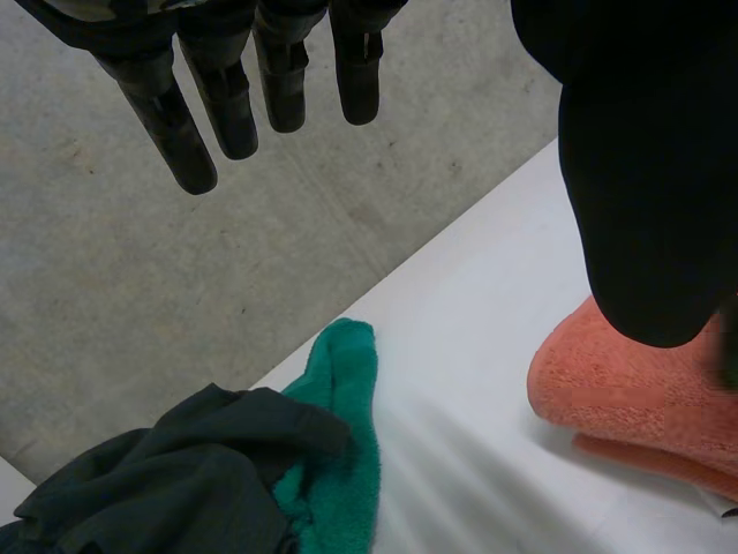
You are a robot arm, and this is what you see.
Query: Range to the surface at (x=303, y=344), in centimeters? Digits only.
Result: 71.8
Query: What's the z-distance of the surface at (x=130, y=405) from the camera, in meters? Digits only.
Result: 0.648
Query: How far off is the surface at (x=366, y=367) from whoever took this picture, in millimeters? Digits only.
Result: 473
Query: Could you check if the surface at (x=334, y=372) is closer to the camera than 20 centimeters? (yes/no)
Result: no
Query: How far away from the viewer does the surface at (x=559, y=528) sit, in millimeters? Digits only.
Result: 226
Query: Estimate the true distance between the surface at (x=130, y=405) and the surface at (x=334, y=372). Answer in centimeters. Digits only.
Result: 36.5
